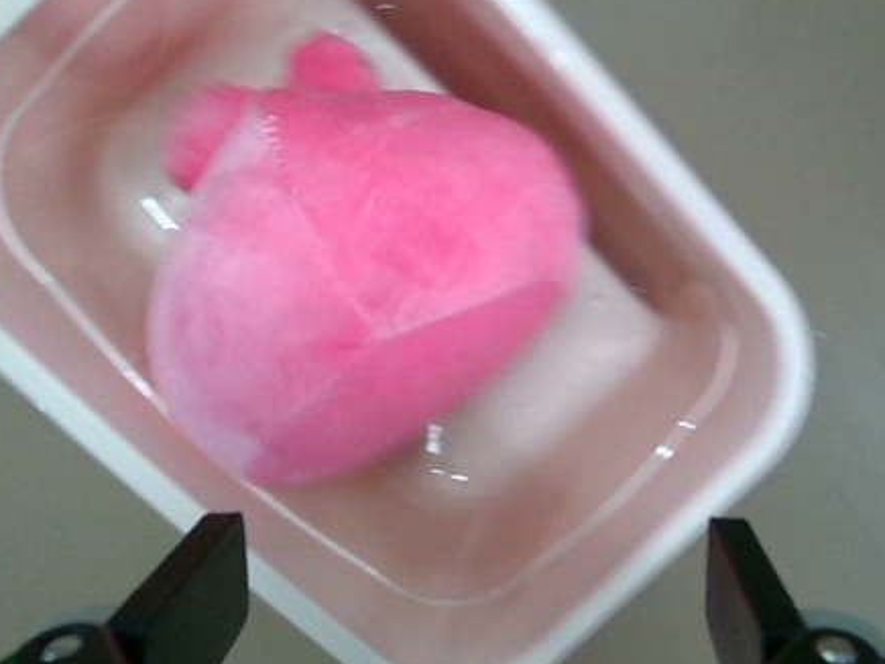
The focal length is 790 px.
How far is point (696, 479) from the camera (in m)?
0.330
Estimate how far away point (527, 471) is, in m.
0.452
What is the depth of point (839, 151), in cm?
46.5
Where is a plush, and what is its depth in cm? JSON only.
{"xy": [373, 249], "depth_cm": 25.7}
